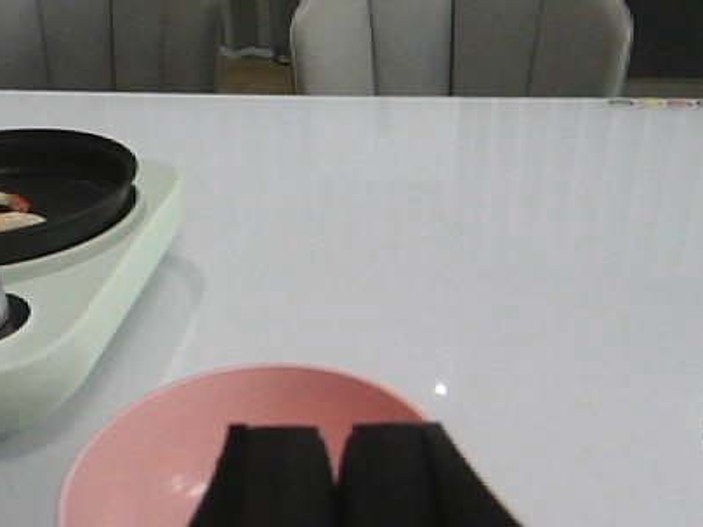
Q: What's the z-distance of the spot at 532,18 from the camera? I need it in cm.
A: 128.2
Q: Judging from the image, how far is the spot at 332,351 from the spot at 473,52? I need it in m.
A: 0.954
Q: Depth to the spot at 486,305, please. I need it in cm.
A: 51.6
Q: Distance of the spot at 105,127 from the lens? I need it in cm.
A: 81.1
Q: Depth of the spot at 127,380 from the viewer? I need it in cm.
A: 44.5
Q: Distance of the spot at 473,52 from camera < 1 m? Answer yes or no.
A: no
